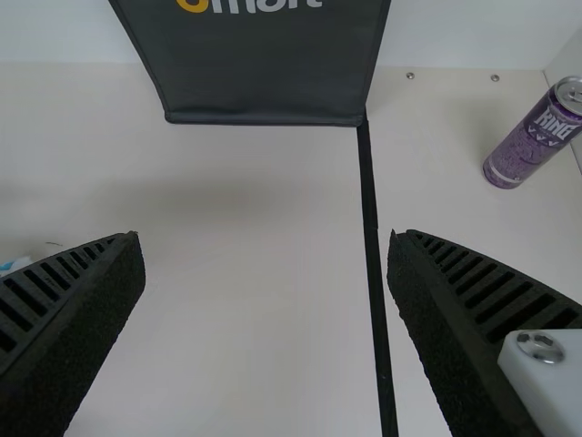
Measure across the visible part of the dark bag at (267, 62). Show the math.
True size ≈ 28.9 cm
Endpoints: (144, 62), (375, 62)
Size in the image = 375 - 144 = 231 px
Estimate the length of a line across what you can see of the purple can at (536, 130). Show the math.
True size ≈ 5.4 cm
Endpoints: (524, 118), (557, 151)
Size in the image = sqrt((557 - 524)^2 + (151 - 118)^2) = 47 px
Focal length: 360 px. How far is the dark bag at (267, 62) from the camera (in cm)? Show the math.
Depth = focal length * true size / size in the image = 360 * 28.9 / 231 = 45.0 cm
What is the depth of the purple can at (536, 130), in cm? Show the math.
Depth = focal length * true size / size in the image = 360 * 5.4 / 47 = 41.4 cm
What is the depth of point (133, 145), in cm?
52.3
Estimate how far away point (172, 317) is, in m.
0.422
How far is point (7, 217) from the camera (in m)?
0.472
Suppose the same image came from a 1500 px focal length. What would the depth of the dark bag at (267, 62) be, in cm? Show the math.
Depth = focal length * true size / size in the image = 1500 * 28.9 / 231 = 187.7 cm
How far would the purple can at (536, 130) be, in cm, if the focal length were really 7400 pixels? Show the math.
Depth = focal length * true size / size in the image = 7400 * 5.4 / 47 = 850.2 cm
